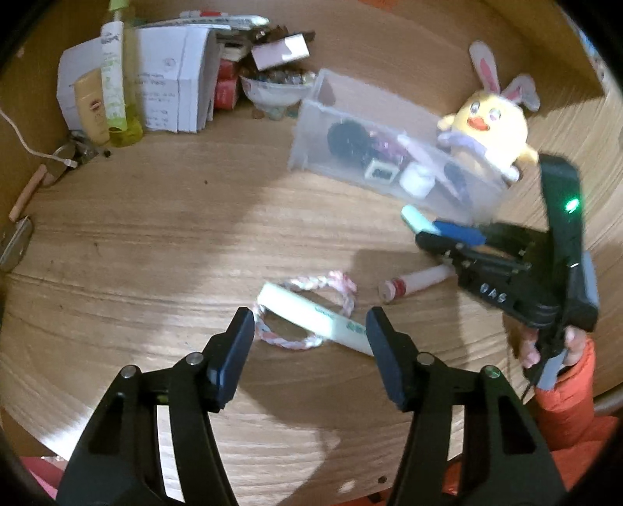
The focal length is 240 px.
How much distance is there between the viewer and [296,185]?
22.0 cm

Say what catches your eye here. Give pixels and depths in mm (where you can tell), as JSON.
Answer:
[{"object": "mint container", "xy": [412, 216], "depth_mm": 219}, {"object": "pink-white braided hair tie", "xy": [334, 282]}, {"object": "bin", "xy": [312, 129], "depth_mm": 191}, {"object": "red-and-white tube", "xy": [416, 280], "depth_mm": 172}, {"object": "bowl", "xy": [273, 93], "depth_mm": 257}, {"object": "pale green tube", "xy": [304, 308], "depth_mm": 130}]

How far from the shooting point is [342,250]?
0.189m

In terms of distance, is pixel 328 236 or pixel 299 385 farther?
pixel 328 236

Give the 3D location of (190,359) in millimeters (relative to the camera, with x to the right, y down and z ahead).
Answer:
(-40, 36, 67)

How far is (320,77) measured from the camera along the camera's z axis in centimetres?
22.9

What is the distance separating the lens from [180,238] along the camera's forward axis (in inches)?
6.24

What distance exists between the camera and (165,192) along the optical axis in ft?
0.584

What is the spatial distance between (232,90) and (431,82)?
0.355 meters

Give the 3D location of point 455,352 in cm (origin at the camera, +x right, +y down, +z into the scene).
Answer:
(11.9, 8.3, 15.8)

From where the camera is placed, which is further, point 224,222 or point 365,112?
point 365,112

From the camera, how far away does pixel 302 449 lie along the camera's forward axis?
10.0cm

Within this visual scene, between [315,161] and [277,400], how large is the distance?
20.5cm

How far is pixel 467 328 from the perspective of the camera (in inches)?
6.85

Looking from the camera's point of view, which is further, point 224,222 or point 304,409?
point 224,222

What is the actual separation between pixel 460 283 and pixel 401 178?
0.416 ft

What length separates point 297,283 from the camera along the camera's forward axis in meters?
0.158

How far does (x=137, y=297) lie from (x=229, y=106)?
25.9cm
